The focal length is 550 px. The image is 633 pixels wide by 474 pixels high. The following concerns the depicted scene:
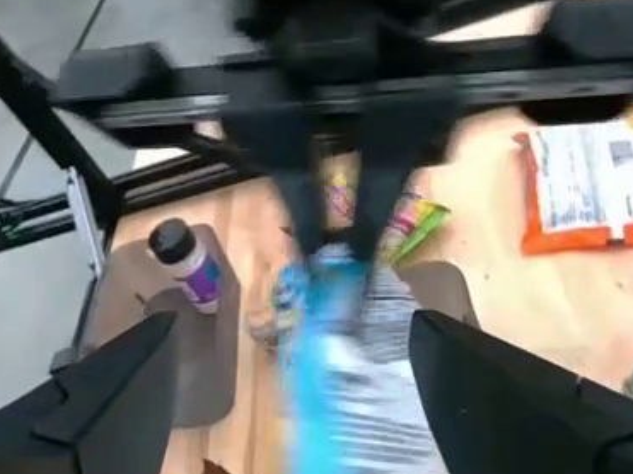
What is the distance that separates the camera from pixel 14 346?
190.9 centimetres

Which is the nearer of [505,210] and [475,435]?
[475,435]

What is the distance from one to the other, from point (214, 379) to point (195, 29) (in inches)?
111.52

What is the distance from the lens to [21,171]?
2646mm

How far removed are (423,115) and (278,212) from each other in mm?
520

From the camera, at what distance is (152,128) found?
213mm

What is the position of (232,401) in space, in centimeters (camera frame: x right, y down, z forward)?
(-8.2, 15.9, 52.6)

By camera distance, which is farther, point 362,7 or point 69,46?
point 69,46

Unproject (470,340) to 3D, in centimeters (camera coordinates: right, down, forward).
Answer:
(2.4, 1.7, 9.2)

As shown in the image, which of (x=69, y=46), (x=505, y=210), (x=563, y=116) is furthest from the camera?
(x=69, y=46)

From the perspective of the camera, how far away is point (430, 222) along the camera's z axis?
0.56 m

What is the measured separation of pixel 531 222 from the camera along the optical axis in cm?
53.8

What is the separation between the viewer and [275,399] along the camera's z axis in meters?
0.52

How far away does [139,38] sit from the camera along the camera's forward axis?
3216mm

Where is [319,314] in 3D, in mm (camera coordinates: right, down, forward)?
(0, 24, 174)

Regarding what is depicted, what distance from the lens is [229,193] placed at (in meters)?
0.73

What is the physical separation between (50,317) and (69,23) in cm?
276.4

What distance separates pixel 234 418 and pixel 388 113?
420 millimetres

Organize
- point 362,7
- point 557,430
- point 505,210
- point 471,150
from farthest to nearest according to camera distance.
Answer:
point 471,150 → point 505,210 → point 362,7 → point 557,430

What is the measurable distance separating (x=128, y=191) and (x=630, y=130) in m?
0.61

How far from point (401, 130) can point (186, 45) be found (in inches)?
119.58

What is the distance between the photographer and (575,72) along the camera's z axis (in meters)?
0.17

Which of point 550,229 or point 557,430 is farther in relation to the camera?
point 550,229
